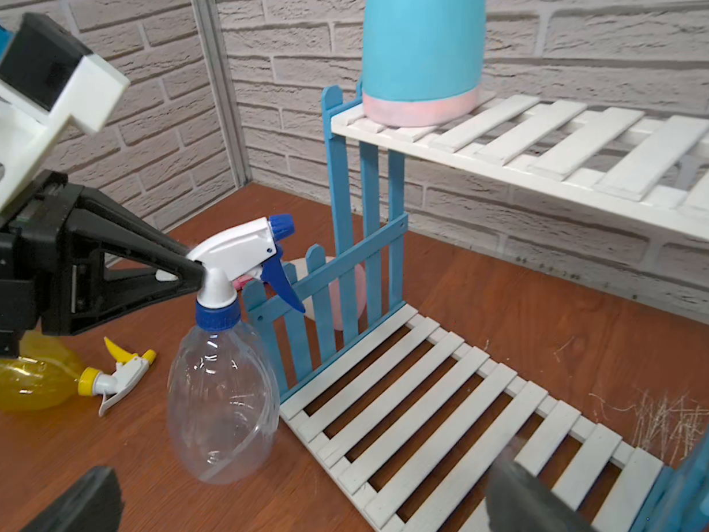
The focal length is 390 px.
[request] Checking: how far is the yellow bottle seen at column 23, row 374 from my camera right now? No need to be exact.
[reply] Maybe 0.41 meters.
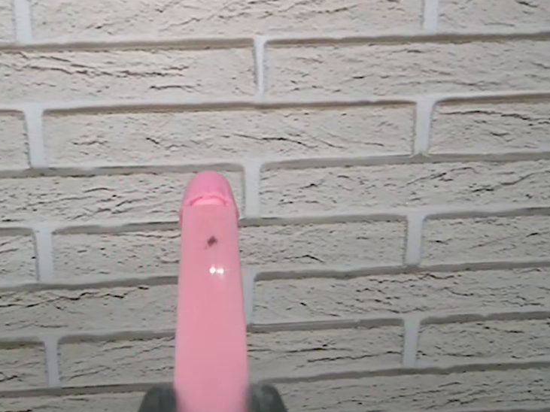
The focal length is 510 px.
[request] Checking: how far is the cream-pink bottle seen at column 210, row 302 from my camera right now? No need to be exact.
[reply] Maybe 0.11 meters.
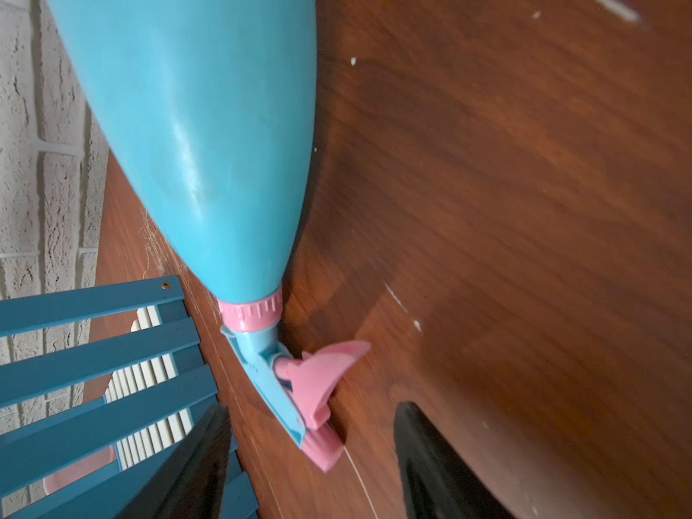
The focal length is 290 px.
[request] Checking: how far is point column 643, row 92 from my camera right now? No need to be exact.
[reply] Maybe 0.07 meters.
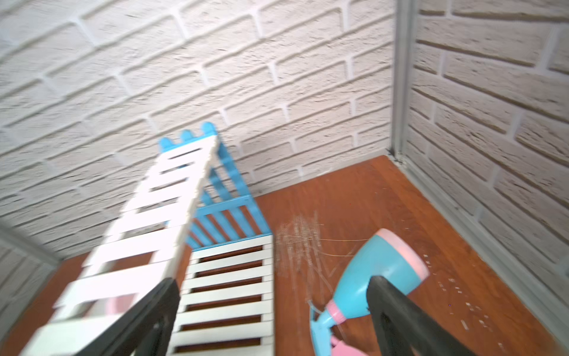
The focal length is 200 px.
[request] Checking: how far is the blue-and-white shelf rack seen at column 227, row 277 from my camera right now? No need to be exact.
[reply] Maybe 0.44 meters.
